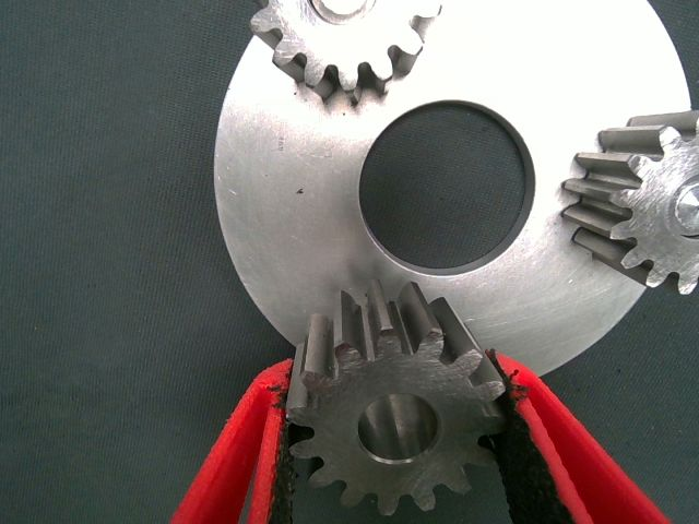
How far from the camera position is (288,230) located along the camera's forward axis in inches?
4.96

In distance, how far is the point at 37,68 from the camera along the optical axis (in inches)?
4.87

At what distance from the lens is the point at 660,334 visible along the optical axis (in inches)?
5.38

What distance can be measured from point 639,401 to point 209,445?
156 mm

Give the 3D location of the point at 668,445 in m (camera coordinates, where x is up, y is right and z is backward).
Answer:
(-0.062, 0.113, -0.148)

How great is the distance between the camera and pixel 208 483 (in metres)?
0.062

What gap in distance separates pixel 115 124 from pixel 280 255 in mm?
64

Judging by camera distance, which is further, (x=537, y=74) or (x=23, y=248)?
(x=23, y=248)

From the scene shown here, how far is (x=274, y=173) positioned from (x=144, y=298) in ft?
0.212

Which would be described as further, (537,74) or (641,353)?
(641,353)

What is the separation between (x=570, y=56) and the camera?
4.29 inches

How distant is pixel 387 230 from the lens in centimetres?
13.1

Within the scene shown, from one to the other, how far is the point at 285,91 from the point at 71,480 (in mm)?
172

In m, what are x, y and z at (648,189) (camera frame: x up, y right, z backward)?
(0.018, 0.065, -0.092)

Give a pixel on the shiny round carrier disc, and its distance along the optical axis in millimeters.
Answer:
(295,164), 120 millimeters

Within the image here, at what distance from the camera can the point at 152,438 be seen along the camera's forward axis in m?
0.159

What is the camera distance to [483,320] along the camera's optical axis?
0.432ft
